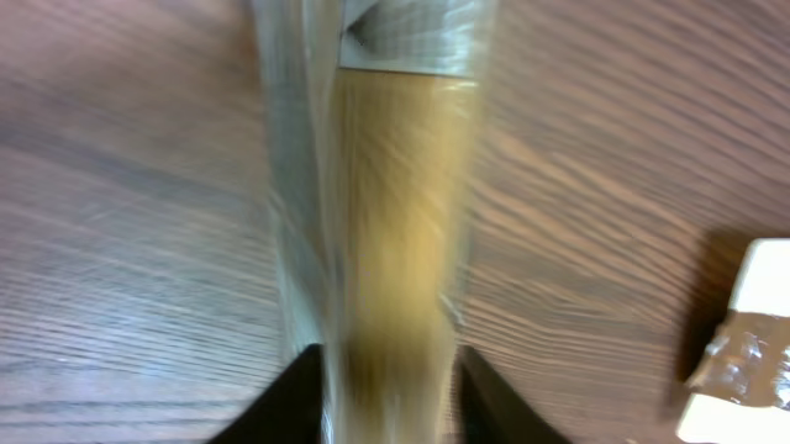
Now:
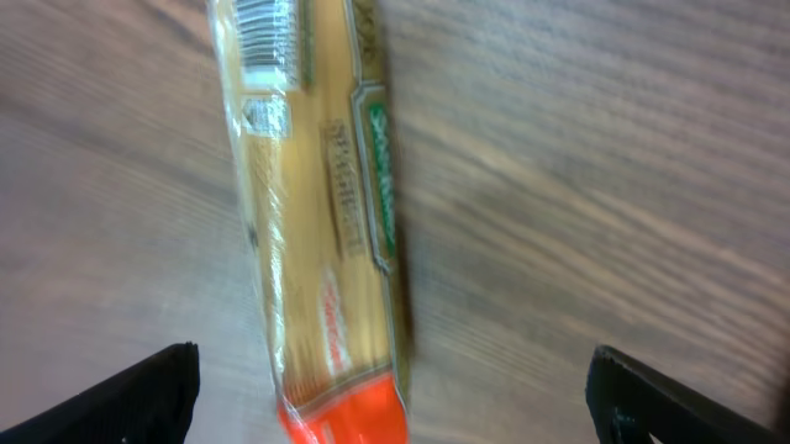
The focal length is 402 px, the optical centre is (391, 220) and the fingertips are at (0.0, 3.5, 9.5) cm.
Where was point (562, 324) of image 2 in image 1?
[532, 286]
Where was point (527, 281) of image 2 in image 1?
[505, 250]
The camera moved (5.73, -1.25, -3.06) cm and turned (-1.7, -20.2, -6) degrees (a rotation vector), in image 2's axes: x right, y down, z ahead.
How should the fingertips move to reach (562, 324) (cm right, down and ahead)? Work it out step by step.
Match in image 1: (532, 286)
Lens distortion: small
Corrected for the turn = (532, 286) rotated by (1.7, 20.2, 6) degrees = (711, 313)
Parallax in x = 711 - 562 = 149 px
Pixels from centre = 711 - 391 = 320 px
Depth = (focal length * move right - pixels from centre * move ahead) / parallax = (402 * 5.73 - 320 * (-3.06)) / 149 = (2303.46 - (-979.2)) / 149 = 3282.66 / 149 = 22.0 cm
Right of the camera = (x - centre x) * depth / focal length = (562 - 391) * 22.0 / 402 = 9.4 cm
Down from the camera = (y - centre y) * depth / focal length = (324 - 220) * 22.0 / 402 = 5.7 cm
Offset = (right, down, depth) - fingertips = (9.4, 5.7, 22.0) - (0.0, 3.5, 9.5) = (9.4, 2.2, 12.5) cm
Between the fingers? no
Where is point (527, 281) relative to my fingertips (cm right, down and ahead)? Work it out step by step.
Match in image 1: (505, 250)
Lens distortion: small
Corrected for the turn = (505, 250) rotated by (1.7, 20.2, 6) degrees = (678, 265)
Parallax in x = 678 - 527 = 151 px
Pixels from centre = 678 - 391 = 287 px
Depth = (focal length * move right - pixels from centre * move ahead) / parallax = (402 * 5.73 - 287 * (-3.06)) / 151 = (2303.46 - (-878.22)) / 151 = 3181.68 / 151 = 21.1 cm
Right of the camera = (x - centre x) * depth / focal length = (527 - 391) * 21.1 / 402 = 7.1 cm
Down from the camera = (y - centre y) * depth / focal length = (281 - 220) * 21.1 / 402 = 3.2 cm
Offset = (right, down, depth) - fingertips = (7.1, 3.2, 21.1) - (0.0, 3.5, 9.5) = (7.1, -0.3, 11.6) cm
Between the fingers? no
